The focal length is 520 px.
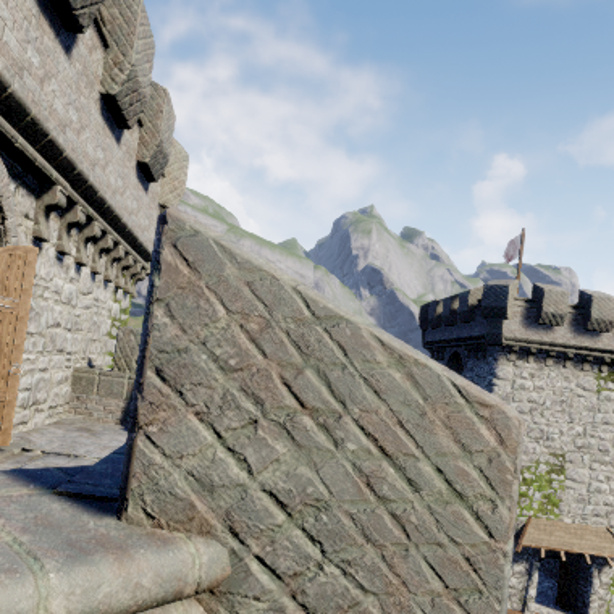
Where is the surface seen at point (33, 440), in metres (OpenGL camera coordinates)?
(-4.21, -2.06, -7.38)

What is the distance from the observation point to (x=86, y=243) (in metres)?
9.85

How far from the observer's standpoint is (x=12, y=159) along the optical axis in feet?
22.3

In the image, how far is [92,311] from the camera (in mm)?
11033

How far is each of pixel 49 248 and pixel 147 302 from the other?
25.6 feet

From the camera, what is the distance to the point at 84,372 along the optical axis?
33.3 feet

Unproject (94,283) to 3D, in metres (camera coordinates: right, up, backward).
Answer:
(-4.69, 0.49, -10.95)

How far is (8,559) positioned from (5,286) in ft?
21.5

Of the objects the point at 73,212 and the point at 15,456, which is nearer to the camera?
the point at 15,456

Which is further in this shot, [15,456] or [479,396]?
[15,456]

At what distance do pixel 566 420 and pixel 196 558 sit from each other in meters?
31.6

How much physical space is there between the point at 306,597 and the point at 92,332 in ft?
35.5

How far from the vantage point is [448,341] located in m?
34.6

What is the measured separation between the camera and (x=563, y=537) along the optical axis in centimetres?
2799

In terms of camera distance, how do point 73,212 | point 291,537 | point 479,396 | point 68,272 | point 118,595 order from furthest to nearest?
point 68,272, point 73,212, point 479,396, point 291,537, point 118,595

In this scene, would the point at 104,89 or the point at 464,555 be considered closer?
the point at 464,555

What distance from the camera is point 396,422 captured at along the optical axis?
162cm

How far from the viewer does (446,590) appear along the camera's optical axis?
1.57 metres

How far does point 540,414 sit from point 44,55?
28.9 m

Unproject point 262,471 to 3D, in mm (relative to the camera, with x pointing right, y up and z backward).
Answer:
(-141, -508, -1546)

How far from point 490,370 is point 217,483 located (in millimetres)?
29684

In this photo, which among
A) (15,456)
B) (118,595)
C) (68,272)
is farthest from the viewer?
(68,272)

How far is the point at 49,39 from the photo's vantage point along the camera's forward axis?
6.80 meters
